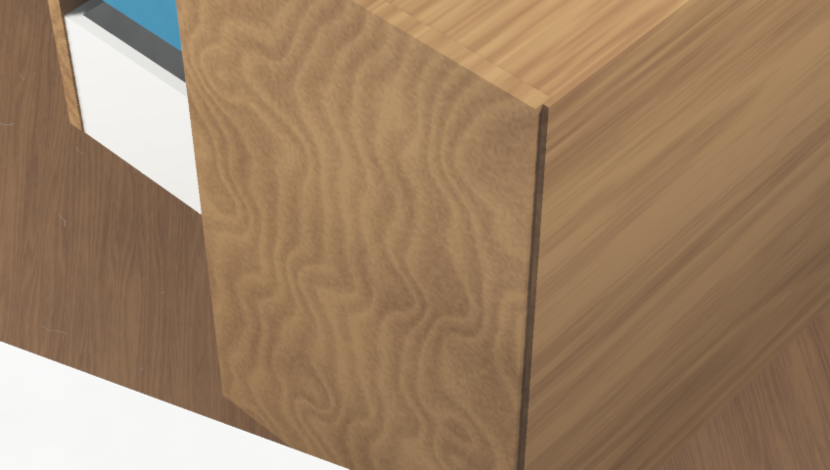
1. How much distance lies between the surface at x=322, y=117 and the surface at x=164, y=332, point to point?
approximately 0.37 m
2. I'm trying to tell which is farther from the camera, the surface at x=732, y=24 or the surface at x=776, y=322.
the surface at x=776, y=322
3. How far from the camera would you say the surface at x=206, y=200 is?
approximately 1.10 m
